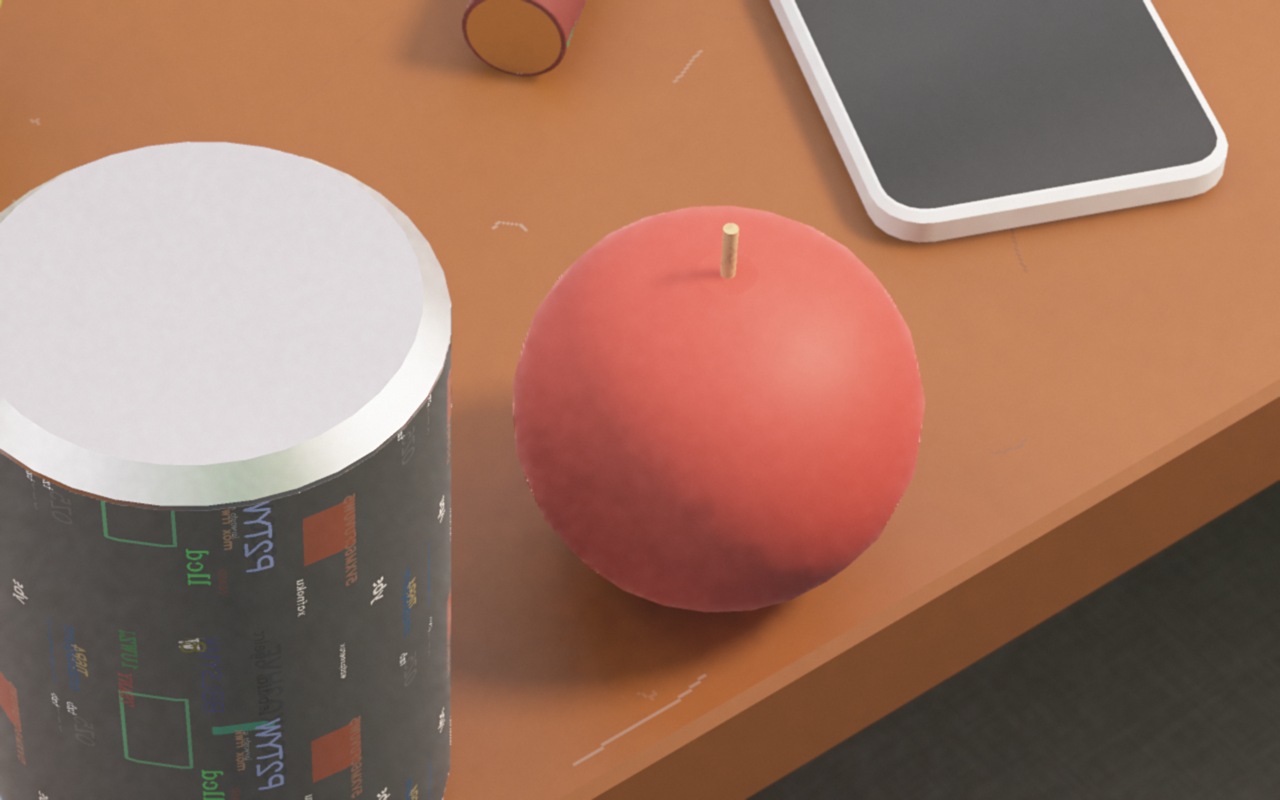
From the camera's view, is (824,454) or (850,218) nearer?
(824,454)

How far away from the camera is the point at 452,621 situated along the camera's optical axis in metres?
0.68

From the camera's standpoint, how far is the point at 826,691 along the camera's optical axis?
0.69 m

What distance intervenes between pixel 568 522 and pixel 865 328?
5.8 centimetres

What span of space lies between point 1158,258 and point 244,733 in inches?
9.17

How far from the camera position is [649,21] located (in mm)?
788

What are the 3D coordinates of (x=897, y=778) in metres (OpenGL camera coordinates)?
(0.093, -0.137, -1.443)

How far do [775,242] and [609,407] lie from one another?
0.134 feet

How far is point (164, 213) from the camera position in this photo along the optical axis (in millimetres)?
588

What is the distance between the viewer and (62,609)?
0.58m

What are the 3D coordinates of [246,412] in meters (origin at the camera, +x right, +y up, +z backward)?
(-0.055, -0.002, -0.561)

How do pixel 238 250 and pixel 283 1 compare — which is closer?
pixel 238 250

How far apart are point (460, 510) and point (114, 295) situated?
0.13 metres

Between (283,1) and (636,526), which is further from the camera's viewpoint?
(283,1)

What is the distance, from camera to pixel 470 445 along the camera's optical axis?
0.71m

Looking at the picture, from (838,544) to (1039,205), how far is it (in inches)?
4.63

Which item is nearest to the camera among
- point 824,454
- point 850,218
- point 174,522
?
point 174,522

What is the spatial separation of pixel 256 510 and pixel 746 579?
0.394 feet

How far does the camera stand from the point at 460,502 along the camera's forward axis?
0.70m

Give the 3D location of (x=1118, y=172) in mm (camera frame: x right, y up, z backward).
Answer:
(90, 43, -751)

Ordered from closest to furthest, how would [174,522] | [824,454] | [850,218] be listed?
[174,522] → [824,454] → [850,218]

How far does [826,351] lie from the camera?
64.5 centimetres

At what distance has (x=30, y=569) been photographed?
575 millimetres
